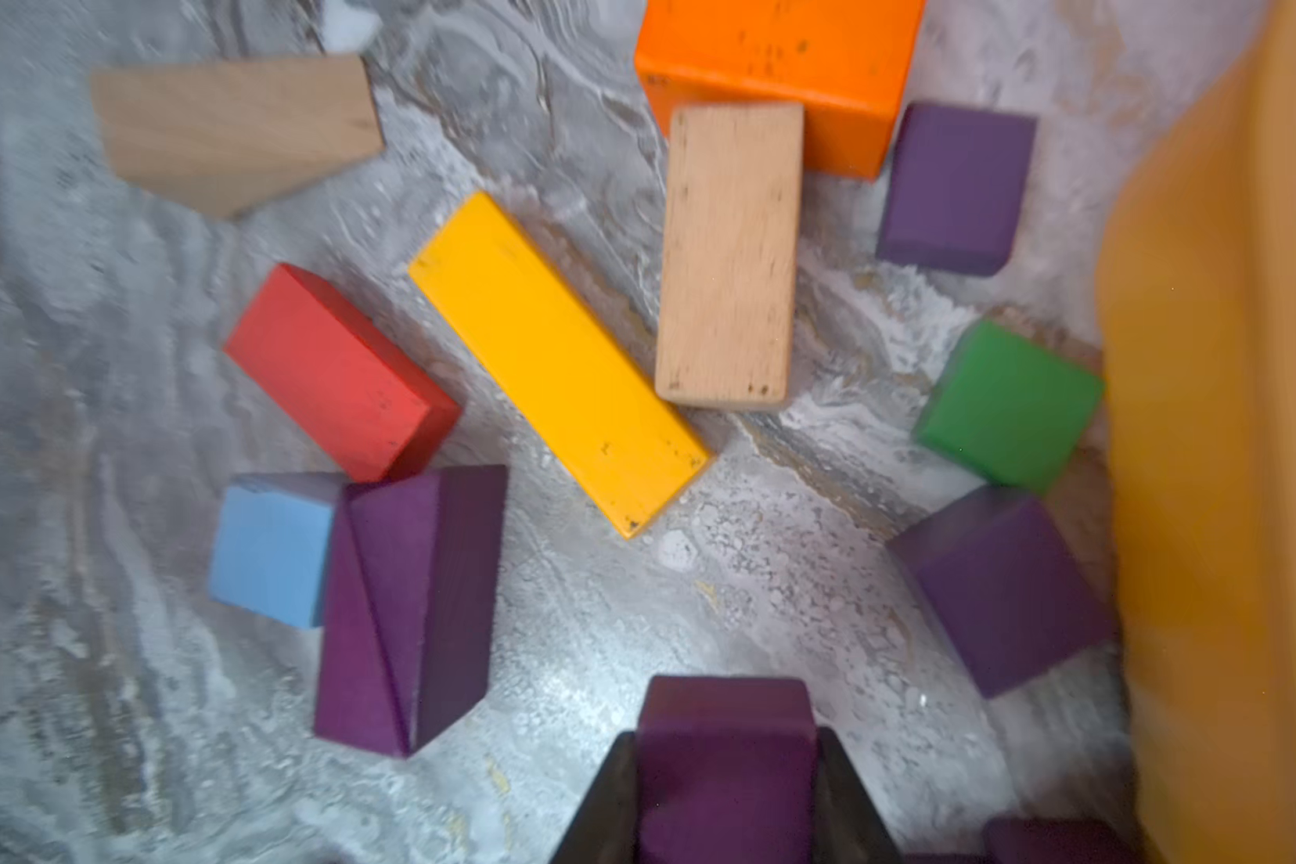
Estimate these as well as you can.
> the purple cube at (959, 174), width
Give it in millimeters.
30
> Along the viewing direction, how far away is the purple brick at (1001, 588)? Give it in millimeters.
107
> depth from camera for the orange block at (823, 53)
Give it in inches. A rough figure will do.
4
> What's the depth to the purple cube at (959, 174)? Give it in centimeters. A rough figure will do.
12
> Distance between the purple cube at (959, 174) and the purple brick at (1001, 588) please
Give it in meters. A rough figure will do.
0.09
